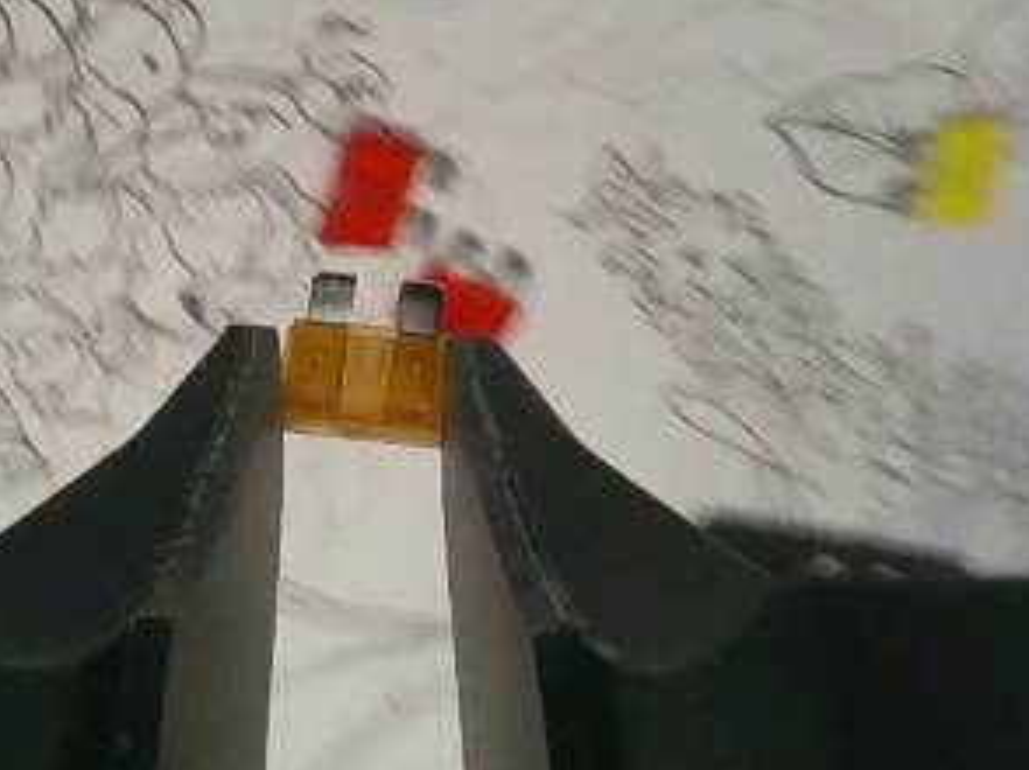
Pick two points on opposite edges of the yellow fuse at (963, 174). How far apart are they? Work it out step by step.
Actual size ~ 1.9 cm
Edges: (952, 223), (978, 118)
Size in the image = sqrt((978 - 952)**2 + (223 - 118)**2) = 108 px
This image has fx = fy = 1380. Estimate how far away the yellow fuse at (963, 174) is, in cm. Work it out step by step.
Distance from the camera = focal length * actual size / size in the image = 1380 * 1.9 / 108 = 24.3 cm
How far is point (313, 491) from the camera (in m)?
0.236
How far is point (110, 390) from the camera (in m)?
0.218
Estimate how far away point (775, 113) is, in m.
0.228
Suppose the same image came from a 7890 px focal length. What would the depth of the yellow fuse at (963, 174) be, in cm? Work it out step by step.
Distance from the camera = focal length * actual size / size in the image = 7890 * 1.9 / 108 = 138.8 cm
